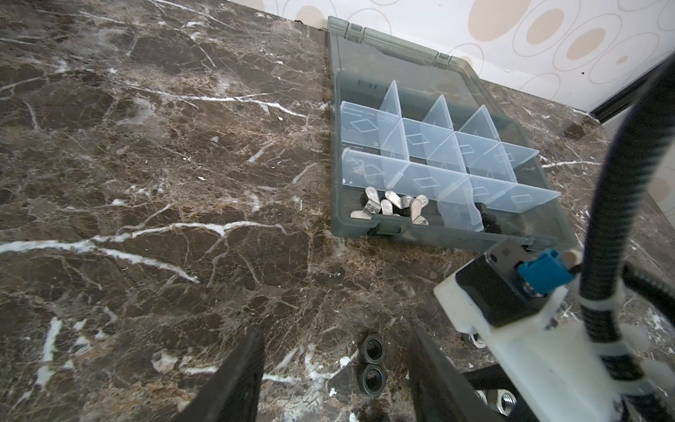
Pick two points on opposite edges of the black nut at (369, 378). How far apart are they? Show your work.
Real span ≈ 2.5 cm
Edges: (357, 374), (385, 384)
Apparent span = √((385 − 357)² + (384 − 374)²) = 30 px
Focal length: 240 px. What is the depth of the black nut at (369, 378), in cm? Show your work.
Distance = focal length × real span / apparent span = 240 × 2.5 / 30 = 20.0 cm
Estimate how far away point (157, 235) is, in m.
0.208
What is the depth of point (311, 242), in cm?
24.4
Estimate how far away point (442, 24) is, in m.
0.459
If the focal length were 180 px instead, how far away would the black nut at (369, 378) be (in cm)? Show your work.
Distance = focal length × real span / apparent span = 180 × 2.5 / 30 = 15.0 cm
